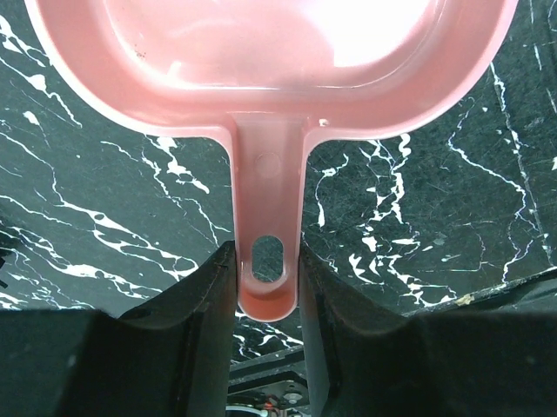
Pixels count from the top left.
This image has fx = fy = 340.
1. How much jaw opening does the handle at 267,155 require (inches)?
My estimate is 1.0in.
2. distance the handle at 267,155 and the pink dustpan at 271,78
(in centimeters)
approx 3.6cm
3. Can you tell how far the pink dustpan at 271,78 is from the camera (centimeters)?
It's 13.4cm away.
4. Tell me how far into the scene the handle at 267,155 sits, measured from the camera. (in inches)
It's 4.7in away.
